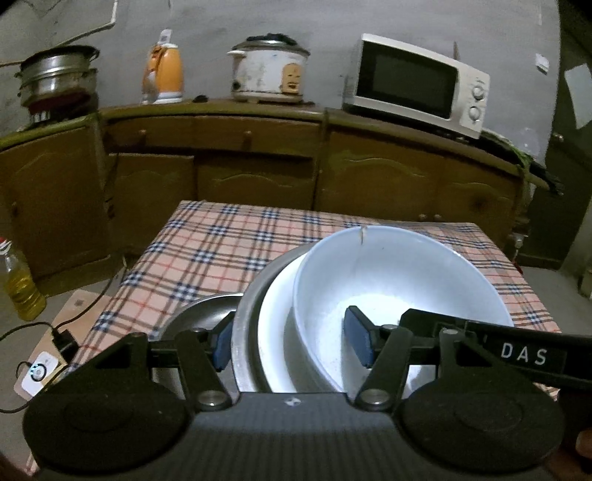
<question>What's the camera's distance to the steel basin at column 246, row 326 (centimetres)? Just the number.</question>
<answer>12.0</answer>
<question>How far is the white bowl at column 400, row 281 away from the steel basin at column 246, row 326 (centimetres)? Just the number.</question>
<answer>11.0</answer>
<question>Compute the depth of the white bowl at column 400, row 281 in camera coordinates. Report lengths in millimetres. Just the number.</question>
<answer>177</answer>
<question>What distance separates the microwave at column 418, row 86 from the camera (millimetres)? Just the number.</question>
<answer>676</answer>
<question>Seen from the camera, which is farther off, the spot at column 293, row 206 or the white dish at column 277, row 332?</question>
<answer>spot at column 293, row 206</answer>
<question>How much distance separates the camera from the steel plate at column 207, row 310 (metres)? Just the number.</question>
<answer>0.367</answer>
